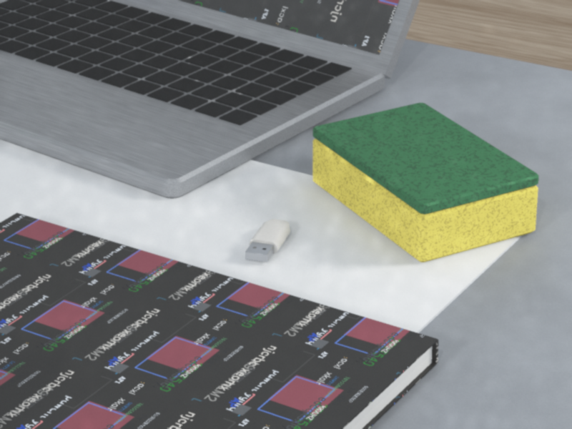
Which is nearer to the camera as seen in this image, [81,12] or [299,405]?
[299,405]

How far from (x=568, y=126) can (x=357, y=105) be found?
5.12 inches

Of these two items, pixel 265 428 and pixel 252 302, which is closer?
pixel 265 428

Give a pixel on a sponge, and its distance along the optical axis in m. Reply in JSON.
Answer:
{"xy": [425, 181], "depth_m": 0.928}

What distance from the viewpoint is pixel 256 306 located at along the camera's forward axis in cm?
85.3

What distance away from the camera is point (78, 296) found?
862mm

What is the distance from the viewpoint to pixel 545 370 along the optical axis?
82.9 centimetres

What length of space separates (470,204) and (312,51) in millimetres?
265

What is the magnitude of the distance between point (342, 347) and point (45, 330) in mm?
138

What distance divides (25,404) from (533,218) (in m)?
0.306

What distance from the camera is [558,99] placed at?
3.664 feet

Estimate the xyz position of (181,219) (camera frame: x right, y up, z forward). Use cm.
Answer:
(-5.6, -0.3, 96.6)

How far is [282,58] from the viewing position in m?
1.141

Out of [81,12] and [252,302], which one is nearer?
[252,302]

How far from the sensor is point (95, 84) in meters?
1.105

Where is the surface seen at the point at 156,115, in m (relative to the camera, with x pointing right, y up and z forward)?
(-0.077, 0.059, 1.062)

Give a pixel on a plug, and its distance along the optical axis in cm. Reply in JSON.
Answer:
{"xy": [267, 240], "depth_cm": 92.7}

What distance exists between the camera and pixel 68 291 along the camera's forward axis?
867 mm

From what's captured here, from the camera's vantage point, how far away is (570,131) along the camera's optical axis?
107.1 cm
